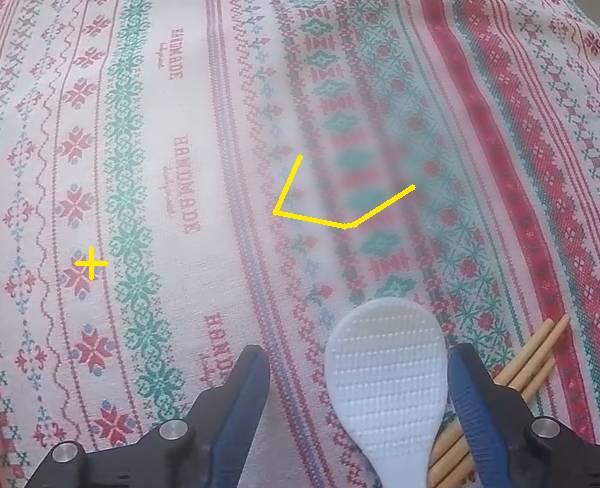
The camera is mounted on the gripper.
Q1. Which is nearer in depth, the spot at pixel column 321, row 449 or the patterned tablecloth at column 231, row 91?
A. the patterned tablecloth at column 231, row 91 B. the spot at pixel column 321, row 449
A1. B

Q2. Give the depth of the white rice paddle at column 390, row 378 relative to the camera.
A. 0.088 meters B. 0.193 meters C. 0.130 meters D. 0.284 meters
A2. C

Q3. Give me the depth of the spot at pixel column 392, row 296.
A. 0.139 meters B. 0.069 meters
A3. A

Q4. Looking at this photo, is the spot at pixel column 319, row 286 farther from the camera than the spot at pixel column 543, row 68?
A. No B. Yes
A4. A

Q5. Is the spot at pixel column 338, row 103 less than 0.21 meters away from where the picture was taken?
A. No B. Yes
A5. B

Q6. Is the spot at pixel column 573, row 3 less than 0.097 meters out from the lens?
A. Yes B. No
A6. B

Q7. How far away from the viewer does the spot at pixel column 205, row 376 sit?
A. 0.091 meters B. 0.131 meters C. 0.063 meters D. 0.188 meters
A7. B

